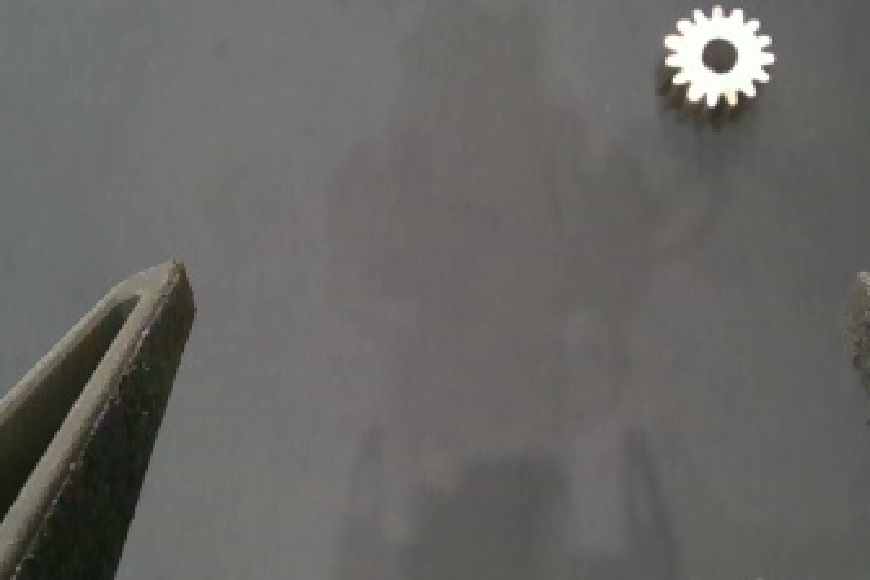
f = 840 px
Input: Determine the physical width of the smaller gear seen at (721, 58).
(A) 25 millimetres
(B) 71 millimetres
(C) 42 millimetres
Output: (C)
